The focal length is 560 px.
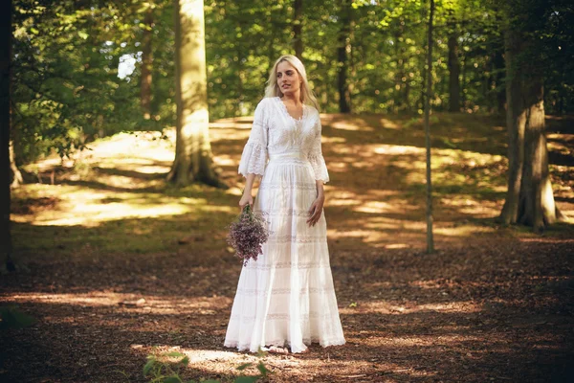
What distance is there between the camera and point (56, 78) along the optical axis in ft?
33.1

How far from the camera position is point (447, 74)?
27500mm

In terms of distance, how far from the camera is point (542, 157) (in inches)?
471

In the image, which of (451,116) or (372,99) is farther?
(372,99)

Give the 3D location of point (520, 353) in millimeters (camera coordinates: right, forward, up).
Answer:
(1846, 4438, -1280)

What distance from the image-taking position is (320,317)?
16.7ft

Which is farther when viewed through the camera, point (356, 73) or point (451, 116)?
point (356, 73)

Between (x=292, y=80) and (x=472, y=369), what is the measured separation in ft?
9.28

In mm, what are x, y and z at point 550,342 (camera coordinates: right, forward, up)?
(2174, 4637, -1243)

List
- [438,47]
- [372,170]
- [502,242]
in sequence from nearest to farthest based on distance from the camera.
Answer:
[502,242], [372,170], [438,47]

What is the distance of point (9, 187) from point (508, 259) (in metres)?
8.39

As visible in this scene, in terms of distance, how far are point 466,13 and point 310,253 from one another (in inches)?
326

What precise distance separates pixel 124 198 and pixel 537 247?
395 inches

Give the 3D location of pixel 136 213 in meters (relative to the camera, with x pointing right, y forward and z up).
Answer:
(-3.78, 14.09, -0.54)

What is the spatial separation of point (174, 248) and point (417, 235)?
559 centimetres

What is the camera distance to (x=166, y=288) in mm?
9125

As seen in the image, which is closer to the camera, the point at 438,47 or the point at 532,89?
the point at 532,89

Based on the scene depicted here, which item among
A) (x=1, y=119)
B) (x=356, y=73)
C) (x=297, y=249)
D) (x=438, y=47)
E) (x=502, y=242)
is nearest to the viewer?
(x=297, y=249)

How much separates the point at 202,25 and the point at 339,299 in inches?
388

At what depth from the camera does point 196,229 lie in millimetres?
13484

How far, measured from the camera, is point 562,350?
4.36m

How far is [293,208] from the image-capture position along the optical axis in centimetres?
502

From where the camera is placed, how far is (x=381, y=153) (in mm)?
18953
